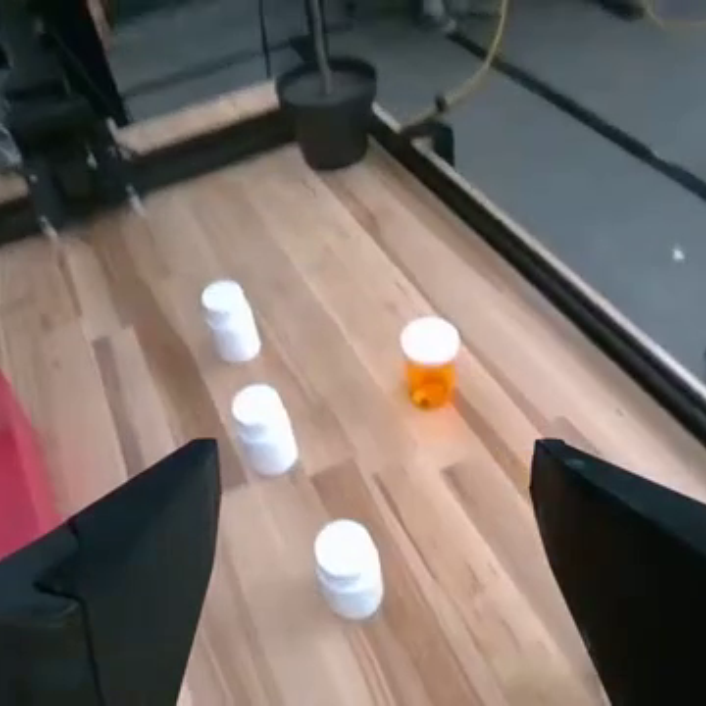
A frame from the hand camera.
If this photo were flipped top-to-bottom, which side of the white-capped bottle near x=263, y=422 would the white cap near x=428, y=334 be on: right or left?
right
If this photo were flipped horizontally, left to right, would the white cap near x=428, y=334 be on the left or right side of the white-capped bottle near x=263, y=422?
left
